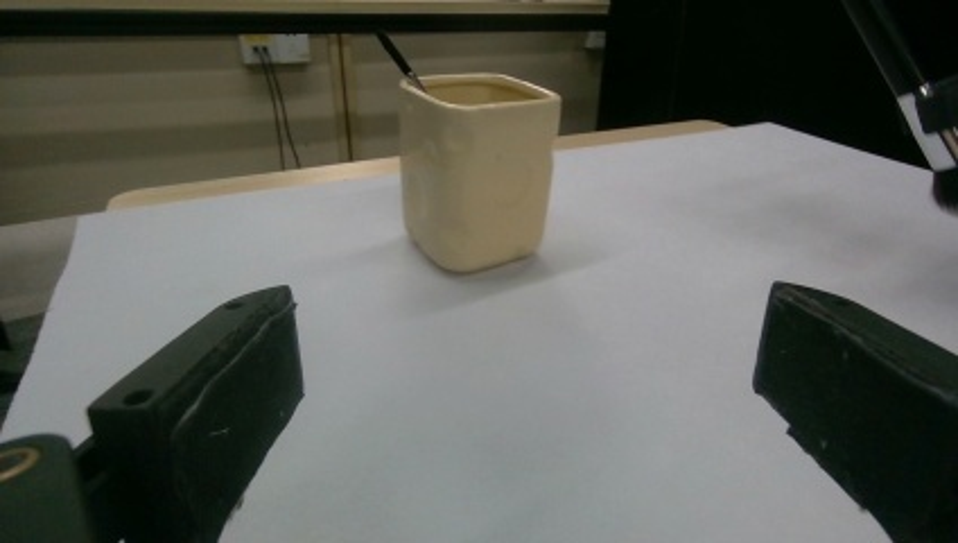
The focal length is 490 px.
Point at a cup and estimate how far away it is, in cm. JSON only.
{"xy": [480, 170], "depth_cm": 27.8}
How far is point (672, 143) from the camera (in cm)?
58.5
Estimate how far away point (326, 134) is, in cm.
144.9
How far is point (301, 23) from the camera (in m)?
0.96
